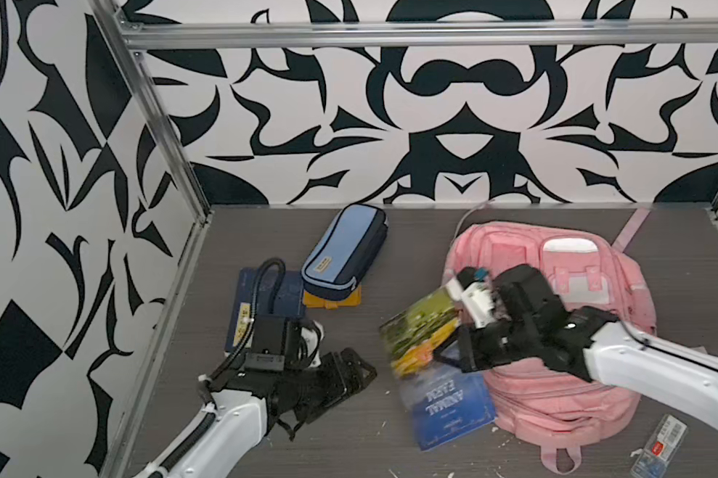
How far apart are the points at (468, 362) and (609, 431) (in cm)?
29.4
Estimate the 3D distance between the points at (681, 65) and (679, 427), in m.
0.659
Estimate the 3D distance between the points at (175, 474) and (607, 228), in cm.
96.1
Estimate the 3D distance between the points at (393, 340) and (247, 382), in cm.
29.1
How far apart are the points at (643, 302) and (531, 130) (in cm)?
41.3
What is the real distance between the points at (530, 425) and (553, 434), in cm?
3.9
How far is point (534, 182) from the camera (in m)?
1.248
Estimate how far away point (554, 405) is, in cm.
88.8
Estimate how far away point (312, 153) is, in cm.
117.5
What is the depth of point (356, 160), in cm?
119.5
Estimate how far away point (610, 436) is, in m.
0.882
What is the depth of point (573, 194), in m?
1.274
